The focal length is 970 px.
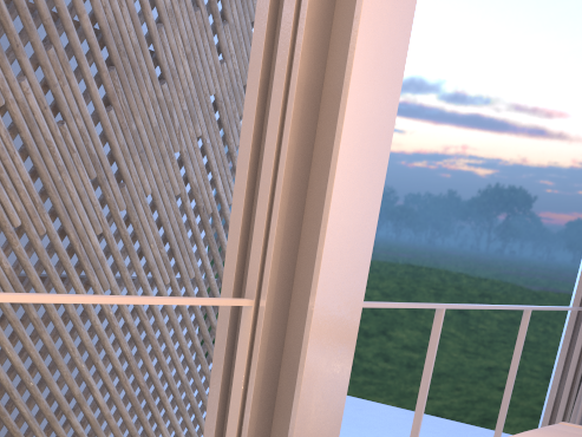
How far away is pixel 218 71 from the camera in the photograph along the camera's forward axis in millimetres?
4307

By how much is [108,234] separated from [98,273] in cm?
14

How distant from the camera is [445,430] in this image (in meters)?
11.6

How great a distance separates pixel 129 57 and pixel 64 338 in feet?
3.12

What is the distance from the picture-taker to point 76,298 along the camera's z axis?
3.77 ft

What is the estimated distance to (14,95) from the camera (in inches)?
127

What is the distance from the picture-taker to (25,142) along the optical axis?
3281mm

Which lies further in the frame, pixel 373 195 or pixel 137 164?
pixel 137 164

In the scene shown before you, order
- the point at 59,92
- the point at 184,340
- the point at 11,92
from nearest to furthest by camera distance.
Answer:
the point at 11,92 < the point at 59,92 < the point at 184,340

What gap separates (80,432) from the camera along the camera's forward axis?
362cm

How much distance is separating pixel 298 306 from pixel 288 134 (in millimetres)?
231

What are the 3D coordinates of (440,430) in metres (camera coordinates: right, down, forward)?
(1.79, 2.34, 11.60)

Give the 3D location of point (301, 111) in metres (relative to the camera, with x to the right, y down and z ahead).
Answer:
(0.01, -0.13, 1.48)

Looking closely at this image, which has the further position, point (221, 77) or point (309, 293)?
point (221, 77)

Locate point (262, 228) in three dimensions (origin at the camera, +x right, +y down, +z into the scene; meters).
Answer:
(-0.04, 0.01, 1.47)

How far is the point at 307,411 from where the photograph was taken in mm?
1445

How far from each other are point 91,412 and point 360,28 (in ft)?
8.40

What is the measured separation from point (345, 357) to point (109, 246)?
2.33m

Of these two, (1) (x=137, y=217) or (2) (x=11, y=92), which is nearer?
(2) (x=11, y=92)

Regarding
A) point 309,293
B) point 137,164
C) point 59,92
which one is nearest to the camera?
point 309,293

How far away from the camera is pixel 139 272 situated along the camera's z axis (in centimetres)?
391

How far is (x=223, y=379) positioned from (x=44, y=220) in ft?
6.61

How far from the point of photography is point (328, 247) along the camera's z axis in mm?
1433
